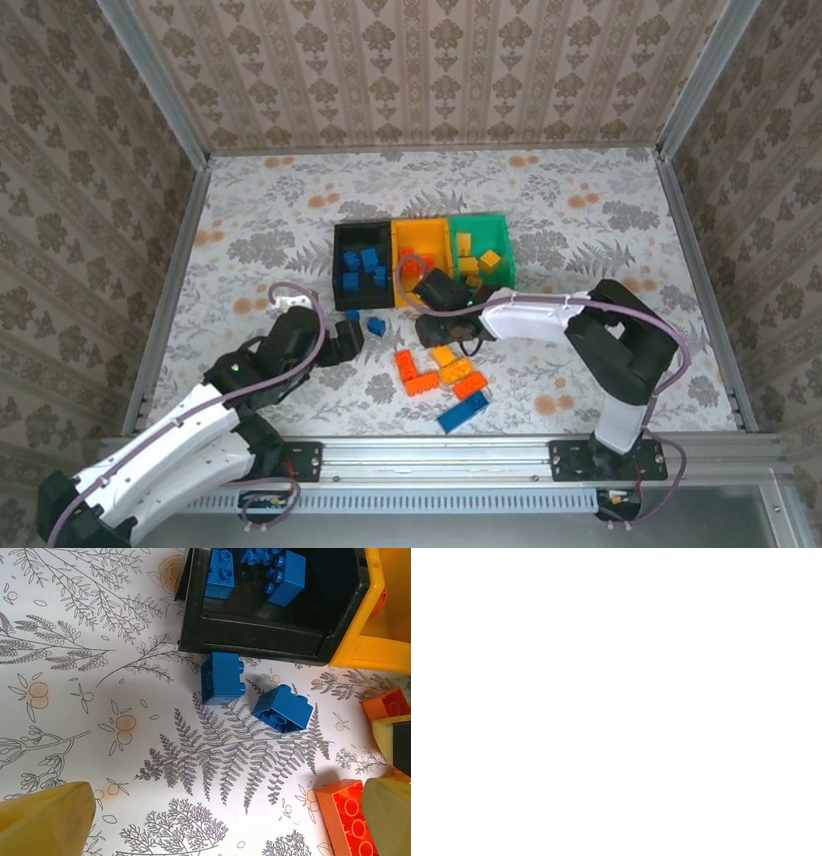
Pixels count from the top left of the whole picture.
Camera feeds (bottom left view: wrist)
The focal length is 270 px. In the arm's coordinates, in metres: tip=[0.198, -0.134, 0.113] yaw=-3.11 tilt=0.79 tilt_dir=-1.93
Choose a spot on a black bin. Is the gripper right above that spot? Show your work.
Black bin: at (255, 631)
Where the gripper would land: (175, 780)
Gap right in the image ≈ 0.044 m
Gap up in the image ≈ 0.099 m
Image right, in the arm's axes = (cos(yaw), sin(yaw)) = (cos(-3.11), sin(-3.11)) = (-1.000, -0.032)
Image up, in the arm's axes = (-sin(yaw), cos(yaw)) = (0.032, -1.000)
Move = gap right × image right + gap up × image up = 0.044 × (-1.000, -0.032) + 0.099 × (0.032, -1.000) = (-0.041, -0.100) m
Goal = tip + move = (0.198, -0.134) + (-0.041, -0.100) = (0.157, -0.234) m
Length of the move = √((-0.041)² + (-0.100)²) = 0.108 m
Lined up (within 0.02 m)? 0.108 ≥ 0.02, so no
